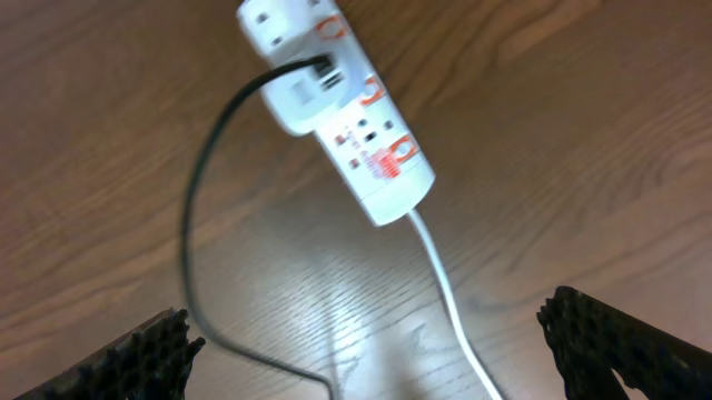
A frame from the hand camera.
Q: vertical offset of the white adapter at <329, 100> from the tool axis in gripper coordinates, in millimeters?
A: 29 mm up
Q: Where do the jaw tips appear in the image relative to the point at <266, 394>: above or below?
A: above
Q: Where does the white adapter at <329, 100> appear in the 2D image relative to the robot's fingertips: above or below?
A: above
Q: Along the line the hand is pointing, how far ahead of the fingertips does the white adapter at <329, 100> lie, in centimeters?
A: 18.2 cm
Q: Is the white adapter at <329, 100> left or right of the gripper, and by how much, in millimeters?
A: 17 mm left
